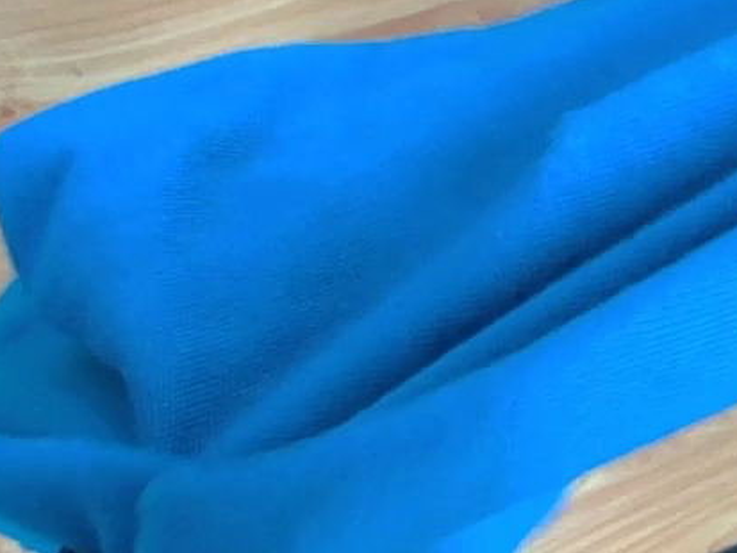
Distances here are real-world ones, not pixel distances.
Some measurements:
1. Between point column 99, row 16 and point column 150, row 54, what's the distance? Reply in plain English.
The estimated distance from point column 150, row 54 to point column 99, row 16 is 0.026 m.
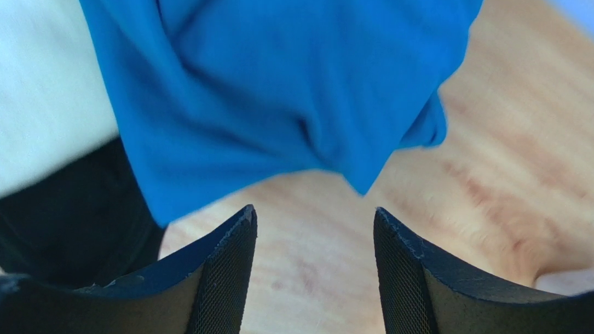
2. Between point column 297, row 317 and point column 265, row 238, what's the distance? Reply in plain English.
The estimated distance from point column 265, row 238 to point column 297, row 317 is 0.060 m.
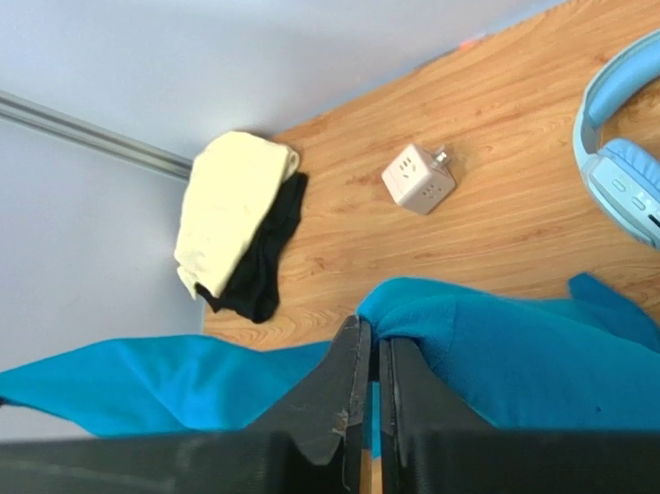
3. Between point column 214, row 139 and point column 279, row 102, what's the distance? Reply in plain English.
The estimated distance from point column 279, row 102 to point column 214, row 139 is 0.180 m.
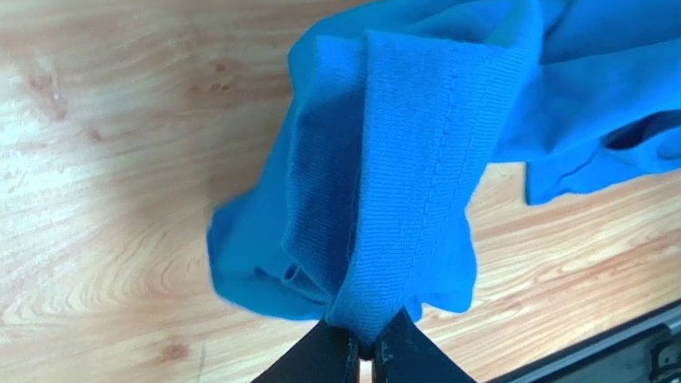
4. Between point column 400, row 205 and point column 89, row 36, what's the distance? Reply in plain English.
The estimated distance from point column 89, row 36 to point column 400, row 205 is 0.266 m.
